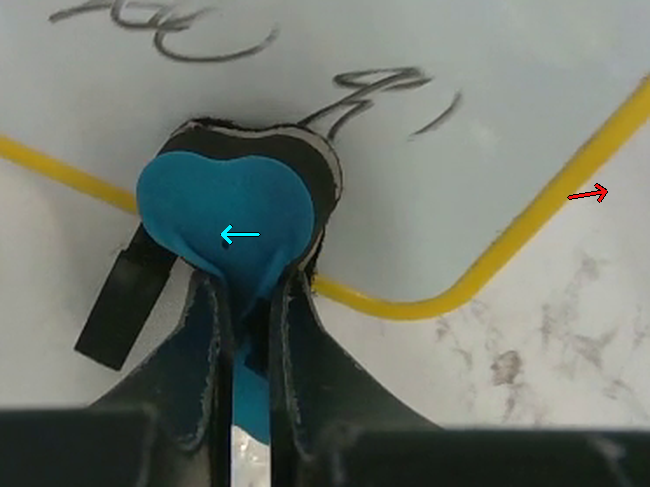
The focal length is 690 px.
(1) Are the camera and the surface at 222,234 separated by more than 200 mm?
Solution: no
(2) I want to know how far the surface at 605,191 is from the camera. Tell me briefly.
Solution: Looks like 257 mm.
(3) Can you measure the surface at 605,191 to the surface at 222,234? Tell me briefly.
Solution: Approximately 176 mm.
